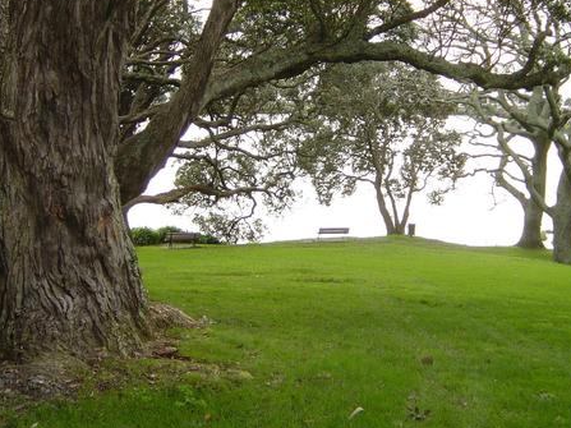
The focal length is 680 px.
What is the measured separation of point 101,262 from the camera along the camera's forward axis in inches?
249

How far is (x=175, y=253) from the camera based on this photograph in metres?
22.0

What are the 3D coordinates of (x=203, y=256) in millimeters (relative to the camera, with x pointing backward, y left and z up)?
(-20436, 2464, -1265)

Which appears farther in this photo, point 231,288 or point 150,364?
point 231,288

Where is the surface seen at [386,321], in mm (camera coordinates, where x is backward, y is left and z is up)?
(-9225, -1364, -1448)

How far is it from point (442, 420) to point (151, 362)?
104 inches

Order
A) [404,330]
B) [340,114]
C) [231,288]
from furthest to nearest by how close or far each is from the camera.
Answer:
[340,114] → [231,288] → [404,330]

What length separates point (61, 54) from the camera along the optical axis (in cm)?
577

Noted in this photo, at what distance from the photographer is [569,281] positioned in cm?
1487

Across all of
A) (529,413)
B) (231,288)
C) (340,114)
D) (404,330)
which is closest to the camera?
(529,413)

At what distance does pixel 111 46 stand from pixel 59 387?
9.67 ft

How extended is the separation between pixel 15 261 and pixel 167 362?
1.66m

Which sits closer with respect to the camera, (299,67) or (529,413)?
(529,413)

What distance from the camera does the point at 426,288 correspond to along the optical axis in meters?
12.8

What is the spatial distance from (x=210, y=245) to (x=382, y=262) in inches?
413

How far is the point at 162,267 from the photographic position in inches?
644

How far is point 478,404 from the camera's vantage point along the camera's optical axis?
233 inches

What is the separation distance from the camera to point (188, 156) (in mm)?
19091

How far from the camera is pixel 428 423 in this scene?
17.9 feet

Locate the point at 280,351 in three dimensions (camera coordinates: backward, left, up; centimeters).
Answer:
(-728, 6, -147)

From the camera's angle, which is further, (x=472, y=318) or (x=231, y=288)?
(x=231, y=288)

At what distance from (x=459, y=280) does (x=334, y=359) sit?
7.88m

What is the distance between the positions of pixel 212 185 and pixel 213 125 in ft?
11.7
